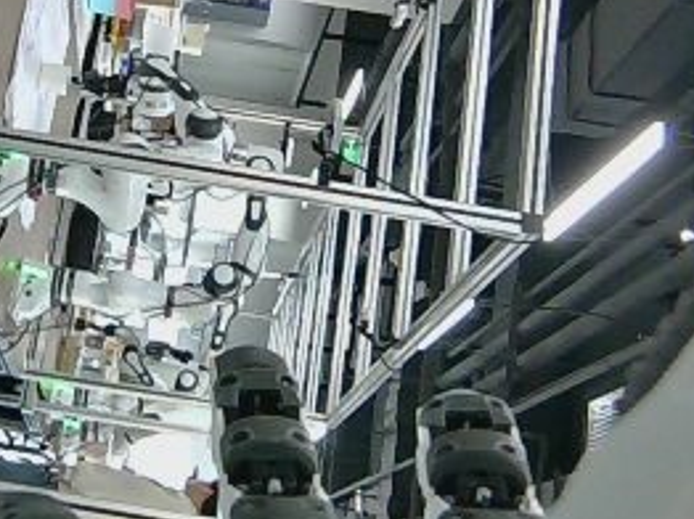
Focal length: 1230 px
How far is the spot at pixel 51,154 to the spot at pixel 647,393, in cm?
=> 215.8 cm
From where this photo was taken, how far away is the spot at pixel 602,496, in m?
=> 0.111 m
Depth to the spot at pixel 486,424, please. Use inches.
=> 10.5 in
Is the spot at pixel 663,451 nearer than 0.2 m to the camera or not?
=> yes
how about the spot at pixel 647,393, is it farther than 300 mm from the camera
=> no
